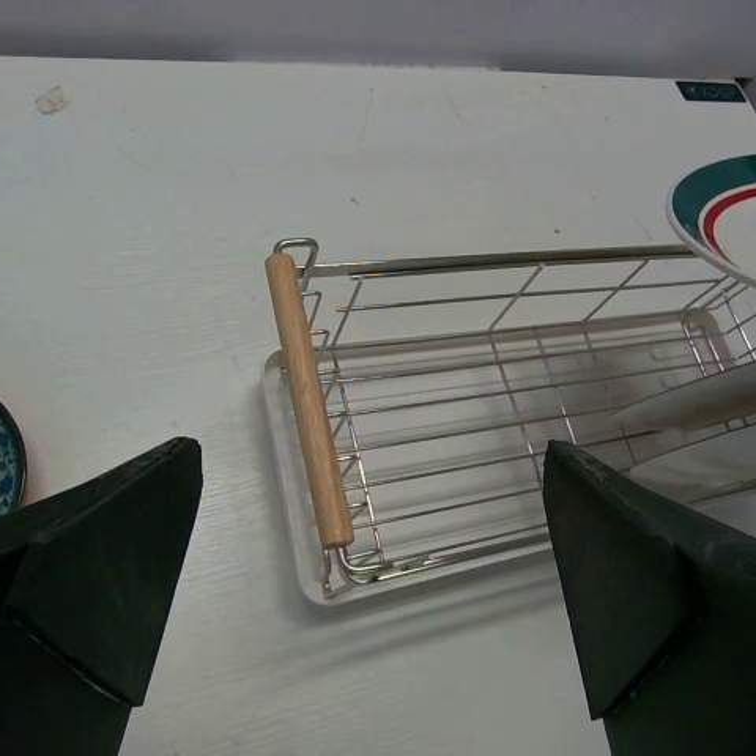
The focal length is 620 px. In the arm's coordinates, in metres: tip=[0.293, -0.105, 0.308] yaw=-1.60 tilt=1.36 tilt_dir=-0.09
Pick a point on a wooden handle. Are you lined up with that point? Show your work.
Wooden handle: pixel (282, 276)
Where the gripper would land if lowered straight down: (252, 601)
Error right in the image ~ -0.017 m (measured parallel to the ground, though from here the point appears right of the landing spot)
Error up in the image ~ 0.129 m
Image right, in the arm's axes = (cos(yaw), sin(yaw)) = (cos(-1.60), sin(-1.60)) = (-0.029, -1.000)
Image up, in the arm's axes = (-sin(yaw), cos(yaw)) = (1.000, -0.029)
Move = error right * image right + error up * image up = -0.017 * (-0.029, -1.000) + 0.129 * (1.000, -0.029) = (0.129, 0.013) m
Goal = tip + move = (0.293, -0.105) + (0.129, 0.013) = (0.422, -0.092) m
Length of the move = sqrt(0.129**2 + 0.013**2) = 0.130 m
Lined up (within 0.02 m)? 0.130 >= 0.02, so no
